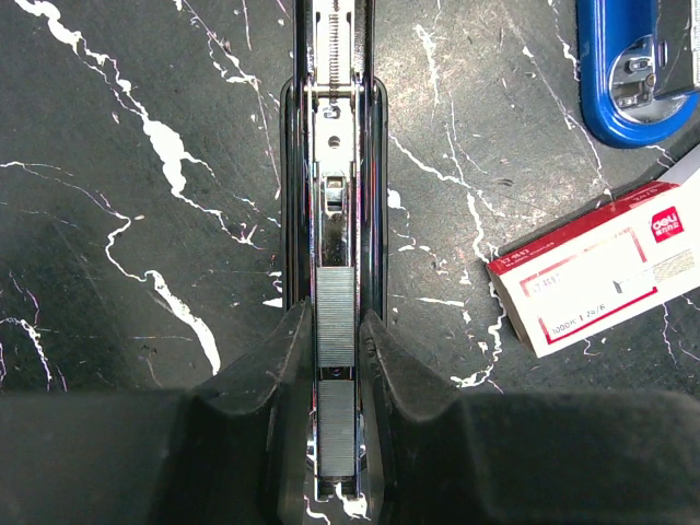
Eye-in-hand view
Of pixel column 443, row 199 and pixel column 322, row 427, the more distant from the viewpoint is pixel column 443, row 199.
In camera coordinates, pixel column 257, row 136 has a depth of 16 centimetres.
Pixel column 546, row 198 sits 16 centimetres from the camera.
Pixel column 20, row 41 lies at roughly 15 centimetres from the camera.
